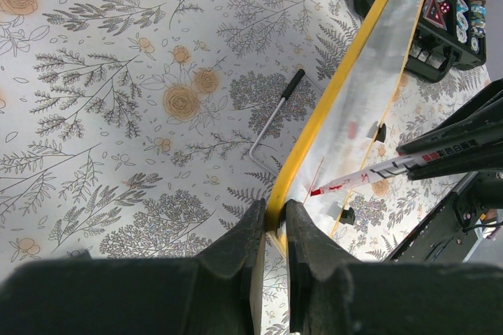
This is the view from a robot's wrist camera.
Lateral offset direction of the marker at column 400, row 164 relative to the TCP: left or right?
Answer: Pretty sure it's right.
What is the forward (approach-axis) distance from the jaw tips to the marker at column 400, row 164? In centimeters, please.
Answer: Approx. 3.1cm.
